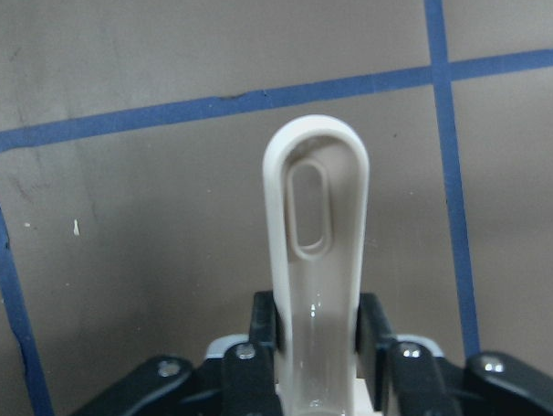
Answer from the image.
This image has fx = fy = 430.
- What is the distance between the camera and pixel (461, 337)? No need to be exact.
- 24 cm.
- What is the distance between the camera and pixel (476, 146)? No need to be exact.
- 23 cm.
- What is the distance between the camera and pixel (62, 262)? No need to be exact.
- 22 cm.
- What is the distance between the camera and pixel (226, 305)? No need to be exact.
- 23 cm.
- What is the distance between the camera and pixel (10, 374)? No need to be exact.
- 22 cm.
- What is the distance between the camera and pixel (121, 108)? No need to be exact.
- 21 cm.
